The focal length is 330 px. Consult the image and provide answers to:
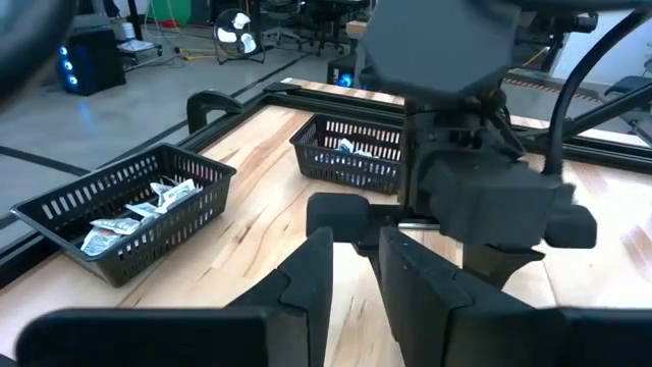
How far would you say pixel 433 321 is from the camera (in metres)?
0.066

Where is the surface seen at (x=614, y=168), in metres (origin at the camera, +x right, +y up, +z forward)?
(0.461, 0.029, 0.525)

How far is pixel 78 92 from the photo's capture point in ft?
9.380

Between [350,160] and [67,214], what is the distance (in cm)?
29.2

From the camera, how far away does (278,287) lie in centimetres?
6.5

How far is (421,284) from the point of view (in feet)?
0.234

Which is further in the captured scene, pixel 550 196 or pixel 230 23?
pixel 230 23

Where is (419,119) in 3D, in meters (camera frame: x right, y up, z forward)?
(0.055, 0.040, 0.198)

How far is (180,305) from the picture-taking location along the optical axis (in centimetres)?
26.7

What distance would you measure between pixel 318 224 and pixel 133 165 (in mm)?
261

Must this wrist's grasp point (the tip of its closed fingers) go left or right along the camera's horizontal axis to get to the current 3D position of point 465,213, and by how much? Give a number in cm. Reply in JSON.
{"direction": "right", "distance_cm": 5.4}

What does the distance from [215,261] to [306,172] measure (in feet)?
0.563

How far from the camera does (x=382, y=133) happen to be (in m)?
0.482

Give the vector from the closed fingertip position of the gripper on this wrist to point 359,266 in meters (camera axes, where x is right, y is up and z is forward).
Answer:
(0.019, -0.057, 0.205)

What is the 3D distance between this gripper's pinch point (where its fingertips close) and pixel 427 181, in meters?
0.091

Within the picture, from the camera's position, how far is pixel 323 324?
0.256ft

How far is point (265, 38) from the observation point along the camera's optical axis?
14.988 feet

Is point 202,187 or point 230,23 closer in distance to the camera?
point 202,187

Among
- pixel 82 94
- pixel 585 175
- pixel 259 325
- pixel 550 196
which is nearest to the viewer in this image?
pixel 259 325

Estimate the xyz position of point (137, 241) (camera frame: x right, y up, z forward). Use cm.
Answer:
(-15.5, -4.4, 26.6)

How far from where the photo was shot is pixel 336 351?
243mm

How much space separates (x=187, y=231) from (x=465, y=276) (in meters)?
0.302

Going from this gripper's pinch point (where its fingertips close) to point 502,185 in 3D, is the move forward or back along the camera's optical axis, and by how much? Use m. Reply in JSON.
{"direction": "forward", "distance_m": 0.040}

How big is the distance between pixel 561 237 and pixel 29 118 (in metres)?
3.306

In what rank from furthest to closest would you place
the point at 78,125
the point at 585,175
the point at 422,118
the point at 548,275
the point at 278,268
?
the point at 78,125
the point at 585,175
the point at 548,275
the point at 422,118
the point at 278,268

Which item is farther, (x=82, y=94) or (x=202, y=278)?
(x=82, y=94)

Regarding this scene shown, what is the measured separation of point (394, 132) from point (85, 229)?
1.270ft
